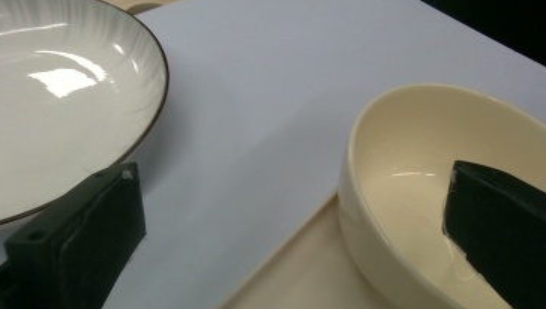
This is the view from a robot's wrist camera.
**Which of pixel (86, 264) and pixel (279, 281) is the camera farther from?**
Pixel (279, 281) is more distant.

**What's the z-distance of pixel (69, 165) from the camera?**
17.0 centimetres from the camera.

**I want to know how far pixel (284, 231) is from pixel (11, 183).**
Looks like 14.3 centimetres.

**So how far is pixel (69, 165) from pixel (279, 281)?**
Estimated: 12.6 centimetres.

**Quick check: how far is pixel (86, 264) from pixel (80, 32)?**
Somewhere around 20.4 centimetres.

